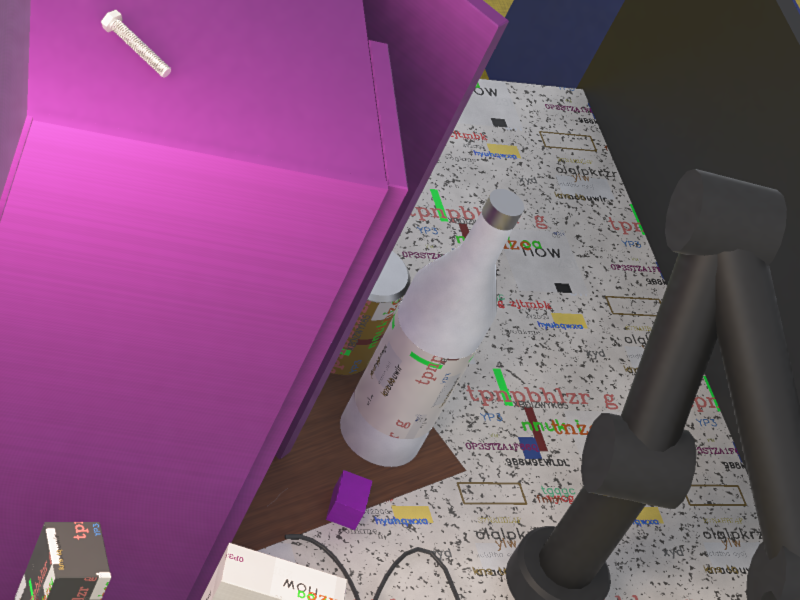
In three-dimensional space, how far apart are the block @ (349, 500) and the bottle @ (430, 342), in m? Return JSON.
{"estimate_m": 0.15}
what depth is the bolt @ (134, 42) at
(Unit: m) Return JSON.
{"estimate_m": 1.33}
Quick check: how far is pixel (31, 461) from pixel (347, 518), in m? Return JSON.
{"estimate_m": 0.38}
